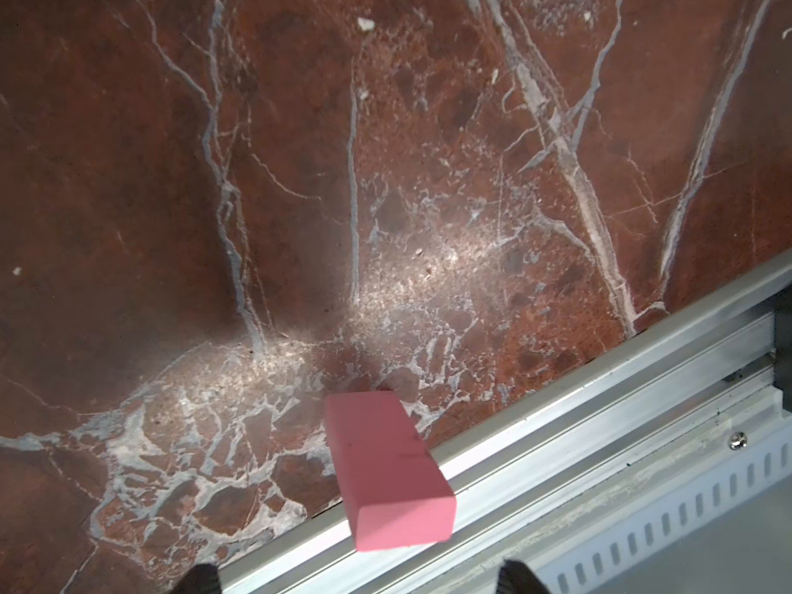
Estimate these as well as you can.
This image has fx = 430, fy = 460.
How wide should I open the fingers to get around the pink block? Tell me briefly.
It's about 30 mm across.
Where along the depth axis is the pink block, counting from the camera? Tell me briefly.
Depth: 119 mm.
